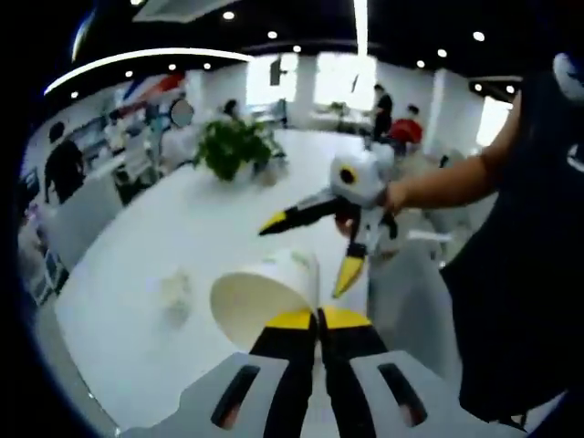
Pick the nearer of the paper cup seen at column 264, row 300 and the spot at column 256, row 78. paper cup seen at column 264, row 300
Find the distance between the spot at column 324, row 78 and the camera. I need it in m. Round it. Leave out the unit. 4.18
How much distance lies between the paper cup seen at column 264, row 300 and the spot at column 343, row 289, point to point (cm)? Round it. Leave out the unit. 11
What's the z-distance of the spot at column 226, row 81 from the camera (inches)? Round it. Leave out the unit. 169
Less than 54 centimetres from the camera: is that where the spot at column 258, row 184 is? No.
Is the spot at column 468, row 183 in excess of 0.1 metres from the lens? Yes.
